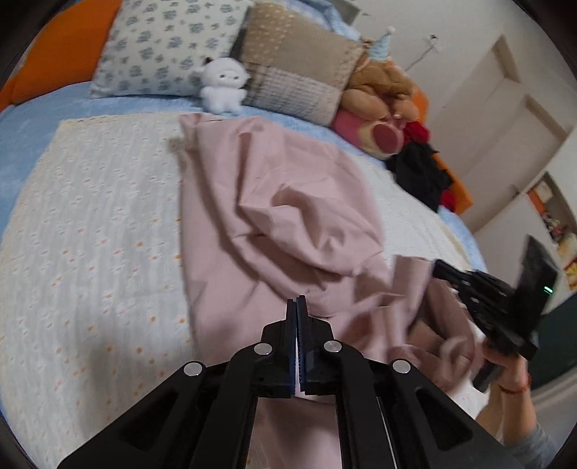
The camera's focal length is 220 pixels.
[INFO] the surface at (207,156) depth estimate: 10.4 inches
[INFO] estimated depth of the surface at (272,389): 2.6 inches
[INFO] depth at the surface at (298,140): 13.6 inches
